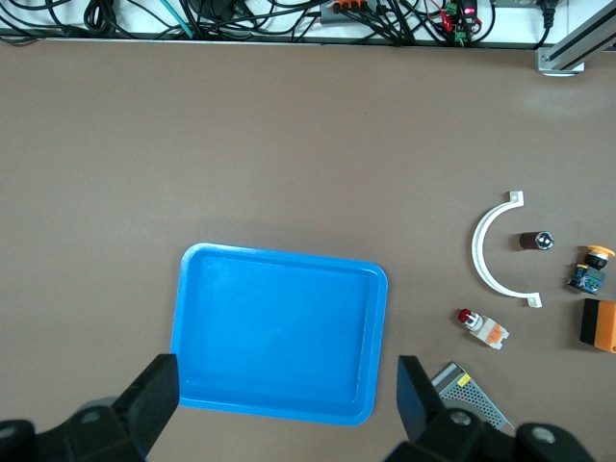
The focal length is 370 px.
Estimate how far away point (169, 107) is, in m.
0.628
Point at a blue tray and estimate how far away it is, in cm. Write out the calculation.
Position in the image: (279, 329)
Endpoints: (174, 322), (379, 346)
Span in pixels = √((379 - 174)² + (346 - 322)²) = 206 px
Physical span ≈ 33.0 cm
Depth = focal length × physical span / span in pixels = 370 × 33.0 / 206 = 59.3 cm
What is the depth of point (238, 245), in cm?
62.4
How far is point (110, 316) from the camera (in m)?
0.614
